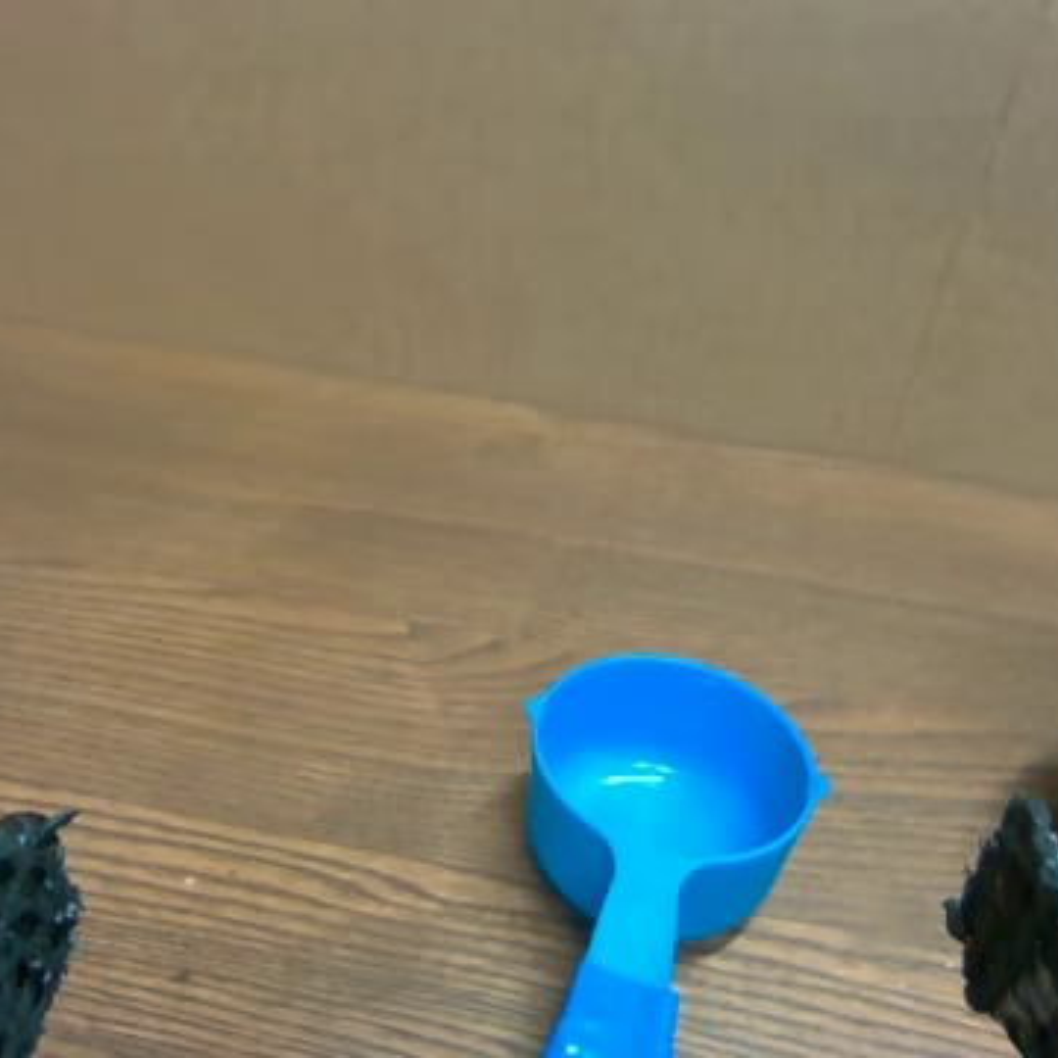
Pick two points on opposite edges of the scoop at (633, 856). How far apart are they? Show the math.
Physical size ≈ 7.2 cm
Edges: (536, 856), (786, 856)
Size in pixels = 786 − 536 = 250 px
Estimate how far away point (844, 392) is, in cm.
60.1
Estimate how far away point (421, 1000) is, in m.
0.26
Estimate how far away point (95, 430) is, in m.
0.52
